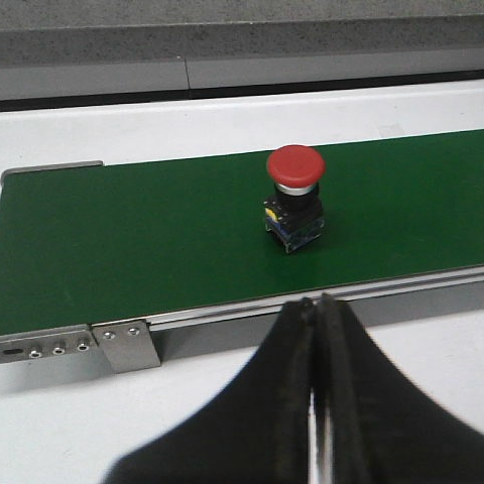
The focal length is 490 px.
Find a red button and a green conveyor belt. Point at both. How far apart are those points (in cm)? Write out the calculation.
Red button: at (294, 165), depth ~ 32.5 cm
Green conveyor belt: at (97, 244), depth ~ 36.1 cm
Gap across the image ~ 15.4 cm
Depth gap = 36.1 - 32.5 = 3.6 cm
Straight-line distance = sqrt(gap across the image**2 + depth gap**2) = sqrt(15.4**2 + 3.6**2) = 15.8 cm
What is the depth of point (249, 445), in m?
0.063
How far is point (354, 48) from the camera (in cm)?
57.2
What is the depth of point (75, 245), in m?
0.359
